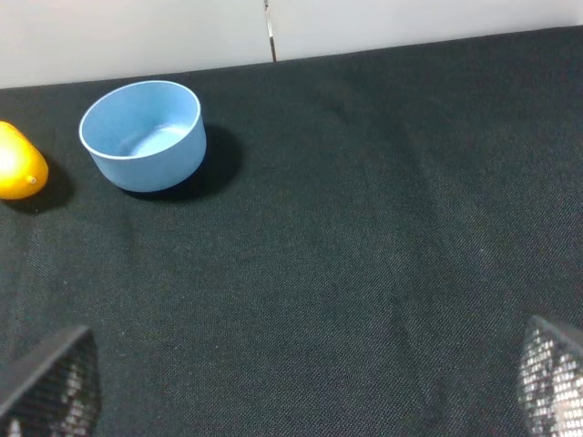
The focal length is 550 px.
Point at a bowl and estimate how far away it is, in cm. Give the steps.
Pixel: (150, 167)
Edge pixels: (91, 156), (201, 117)
Apparent span = √((201 − 91)² + (156 − 117)²) = 117 px
Real span ≈ 9.9 cm
Distance from the camera = focal length × real span ÷ apparent span = 550 × 9.9 ÷ 117 = 46.5 cm
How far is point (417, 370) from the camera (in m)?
0.39
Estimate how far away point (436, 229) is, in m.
0.47
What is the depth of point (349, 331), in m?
0.42
